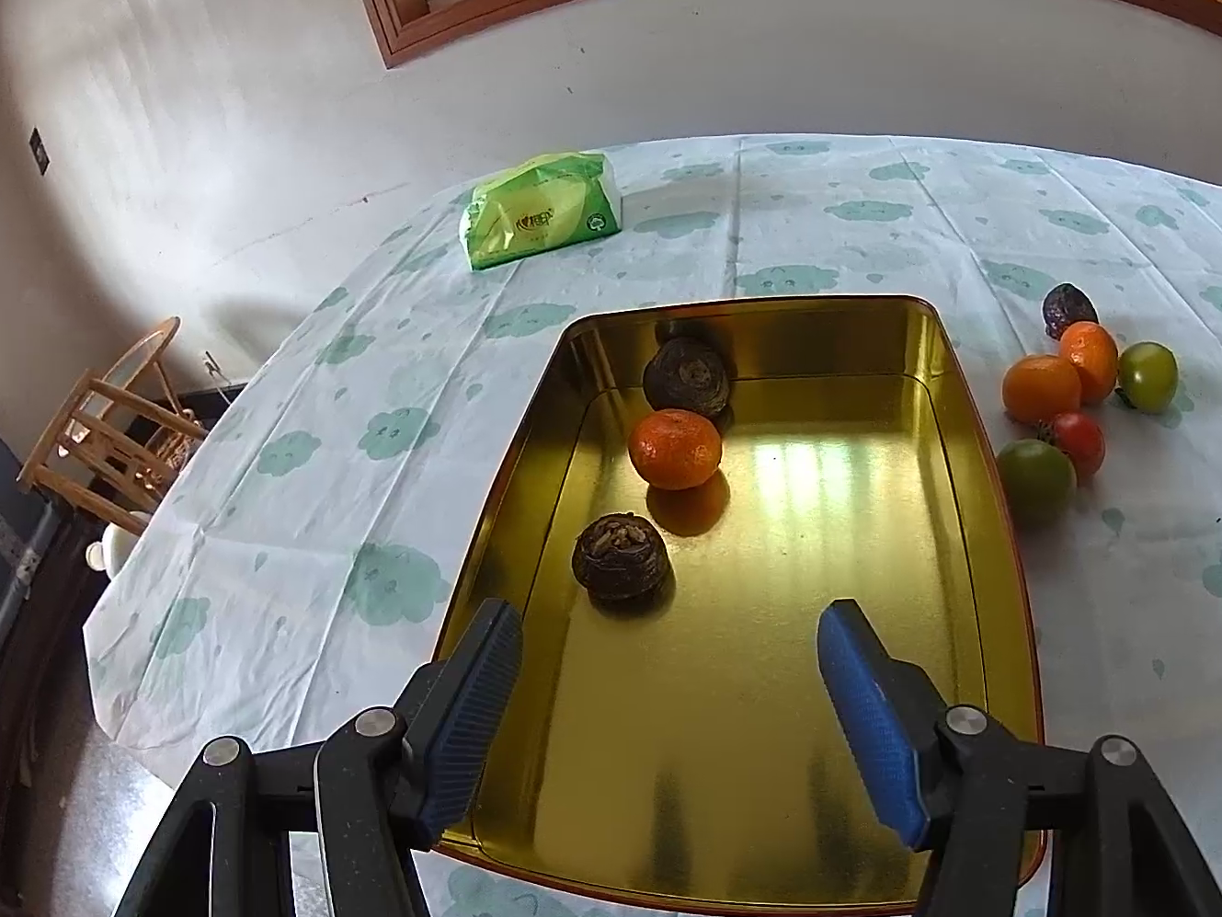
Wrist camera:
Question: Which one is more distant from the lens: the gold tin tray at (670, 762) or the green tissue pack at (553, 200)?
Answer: green tissue pack

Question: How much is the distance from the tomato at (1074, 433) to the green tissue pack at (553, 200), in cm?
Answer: 40.5

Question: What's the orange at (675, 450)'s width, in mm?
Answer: 38

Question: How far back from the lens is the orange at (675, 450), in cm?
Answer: 22.8

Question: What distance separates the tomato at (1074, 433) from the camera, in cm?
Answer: 19.4

